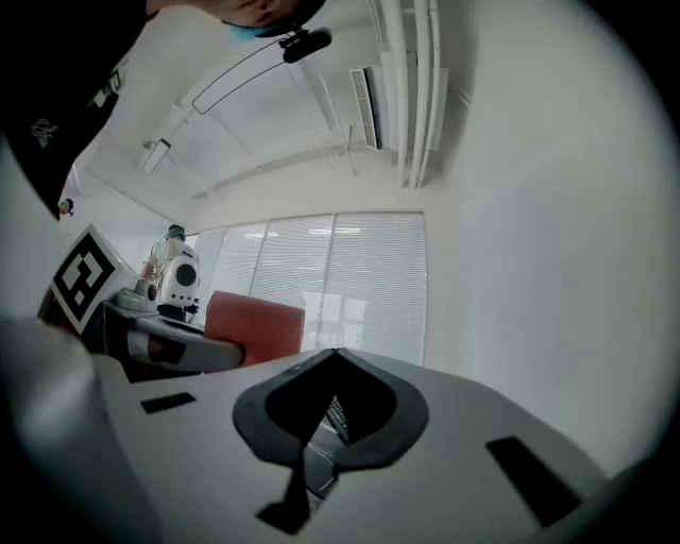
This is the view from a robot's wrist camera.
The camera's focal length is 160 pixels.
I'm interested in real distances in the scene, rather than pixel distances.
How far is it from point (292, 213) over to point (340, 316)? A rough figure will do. 5 feet
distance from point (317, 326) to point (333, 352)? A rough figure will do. 6 feet
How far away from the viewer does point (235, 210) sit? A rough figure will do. 9 feet
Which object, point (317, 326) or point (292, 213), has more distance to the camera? point (292, 213)
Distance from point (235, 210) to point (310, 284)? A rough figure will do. 7 feet
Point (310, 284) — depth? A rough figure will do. 6 feet
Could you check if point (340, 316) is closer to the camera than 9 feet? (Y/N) Y
